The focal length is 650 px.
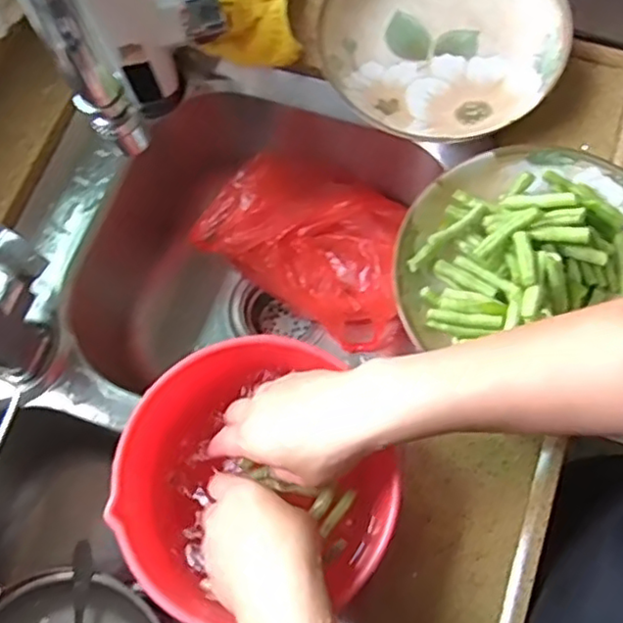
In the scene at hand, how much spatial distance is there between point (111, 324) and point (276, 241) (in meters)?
0.174

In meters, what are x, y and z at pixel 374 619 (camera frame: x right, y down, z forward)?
(0.041, 0.203, 0.428)

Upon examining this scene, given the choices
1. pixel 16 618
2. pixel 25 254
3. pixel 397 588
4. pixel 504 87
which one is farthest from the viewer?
pixel 16 618

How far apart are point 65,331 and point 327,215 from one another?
26.5 centimetres

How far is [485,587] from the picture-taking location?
43.0 cm

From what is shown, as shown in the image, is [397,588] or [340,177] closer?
[397,588]

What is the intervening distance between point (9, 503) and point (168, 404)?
1.004 feet

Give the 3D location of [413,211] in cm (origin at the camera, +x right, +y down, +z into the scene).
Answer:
(7.6, -7.4, 48.2)

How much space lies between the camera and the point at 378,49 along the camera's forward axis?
553 mm

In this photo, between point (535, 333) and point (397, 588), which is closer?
point (535, 333)

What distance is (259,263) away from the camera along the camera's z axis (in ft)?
2.137

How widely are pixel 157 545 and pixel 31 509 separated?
29.5 centimetres

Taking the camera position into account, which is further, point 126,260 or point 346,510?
point 126,260

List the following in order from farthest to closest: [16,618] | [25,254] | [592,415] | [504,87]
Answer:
[16,618]
[504,87]
[25,254]
[592,415]

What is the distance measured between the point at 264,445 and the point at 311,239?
30.2 centimetres

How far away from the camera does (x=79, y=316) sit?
21.86 inches

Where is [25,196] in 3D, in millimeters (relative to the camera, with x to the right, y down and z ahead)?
(-245, -99, 555)

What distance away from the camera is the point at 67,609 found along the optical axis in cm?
61.5

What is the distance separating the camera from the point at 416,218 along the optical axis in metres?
0.481

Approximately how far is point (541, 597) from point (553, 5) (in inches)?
17.50

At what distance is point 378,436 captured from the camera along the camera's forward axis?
1.134 ft

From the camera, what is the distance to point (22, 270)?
47.4 cm

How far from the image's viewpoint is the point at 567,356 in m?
0.313
